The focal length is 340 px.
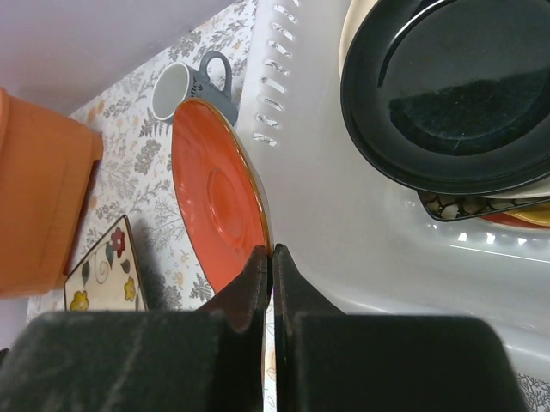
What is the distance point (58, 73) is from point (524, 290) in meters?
0.78

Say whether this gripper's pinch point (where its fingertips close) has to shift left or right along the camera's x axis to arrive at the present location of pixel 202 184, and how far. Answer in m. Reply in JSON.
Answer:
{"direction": "left", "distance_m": 0.041}

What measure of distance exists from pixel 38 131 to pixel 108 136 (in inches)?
4.64

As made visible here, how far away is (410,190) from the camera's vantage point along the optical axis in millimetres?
282

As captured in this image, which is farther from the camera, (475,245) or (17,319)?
(17,319)

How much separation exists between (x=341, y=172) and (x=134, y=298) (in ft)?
1.15

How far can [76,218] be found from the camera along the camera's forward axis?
636 millimetres

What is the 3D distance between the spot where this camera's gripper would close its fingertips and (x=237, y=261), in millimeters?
39

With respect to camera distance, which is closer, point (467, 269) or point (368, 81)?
point (368, 81)

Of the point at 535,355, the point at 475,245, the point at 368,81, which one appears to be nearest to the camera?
the point at 535,355

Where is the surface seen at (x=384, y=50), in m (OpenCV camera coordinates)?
(0.072, -0.106, 0.222)

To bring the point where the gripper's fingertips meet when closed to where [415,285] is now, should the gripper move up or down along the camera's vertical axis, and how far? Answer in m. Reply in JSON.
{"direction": "down", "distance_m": 0.042}

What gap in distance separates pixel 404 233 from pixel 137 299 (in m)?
0.35

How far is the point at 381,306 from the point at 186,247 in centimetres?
34.1

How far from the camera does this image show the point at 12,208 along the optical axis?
0.54 metres

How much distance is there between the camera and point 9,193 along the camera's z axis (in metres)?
0.53

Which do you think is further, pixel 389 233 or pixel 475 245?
pixel 389 233

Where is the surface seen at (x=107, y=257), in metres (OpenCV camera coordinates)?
(-0.260, 0.073, 0.521)

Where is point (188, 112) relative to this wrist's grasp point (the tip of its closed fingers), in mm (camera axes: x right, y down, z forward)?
(-42, -68, 21)

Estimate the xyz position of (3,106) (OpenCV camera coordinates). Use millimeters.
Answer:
(-416, -159, 511)

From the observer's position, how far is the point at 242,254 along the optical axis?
176mm

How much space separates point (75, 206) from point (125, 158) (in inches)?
5.63

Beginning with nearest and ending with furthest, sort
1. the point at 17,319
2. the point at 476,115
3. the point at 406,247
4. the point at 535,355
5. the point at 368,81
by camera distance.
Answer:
the point at 535,355
the point at 476,115
the point at 368,81
the point at 406,247
the point at 17,319

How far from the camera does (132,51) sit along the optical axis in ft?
1.90

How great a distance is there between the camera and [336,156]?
0.25 meters

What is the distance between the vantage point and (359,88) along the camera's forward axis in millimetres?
225

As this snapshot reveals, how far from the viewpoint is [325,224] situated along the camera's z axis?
0.24 meters
